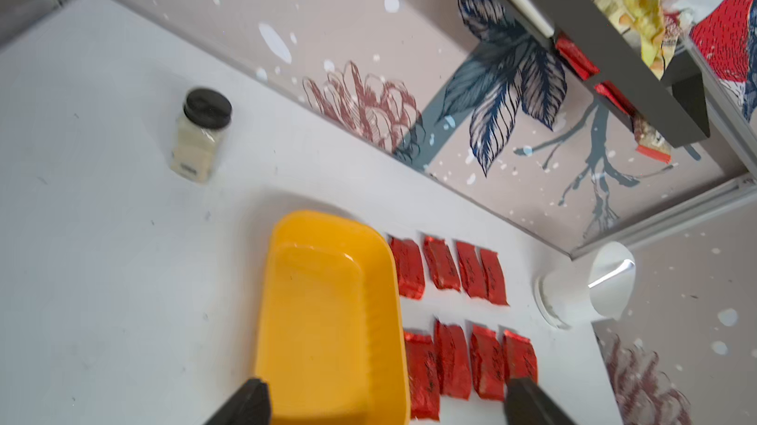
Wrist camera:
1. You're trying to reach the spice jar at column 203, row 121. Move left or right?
Left!
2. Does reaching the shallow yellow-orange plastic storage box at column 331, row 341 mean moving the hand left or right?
Going by the photo, left.
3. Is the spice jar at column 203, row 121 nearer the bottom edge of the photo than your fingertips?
No.
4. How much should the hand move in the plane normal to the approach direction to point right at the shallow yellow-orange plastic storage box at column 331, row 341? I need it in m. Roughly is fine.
The gripper should go 0.07m left and 0.22m down.
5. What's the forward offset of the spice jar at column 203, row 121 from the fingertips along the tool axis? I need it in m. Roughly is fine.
Roughly 0.26m.
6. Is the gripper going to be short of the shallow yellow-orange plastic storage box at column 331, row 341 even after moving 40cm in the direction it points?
no
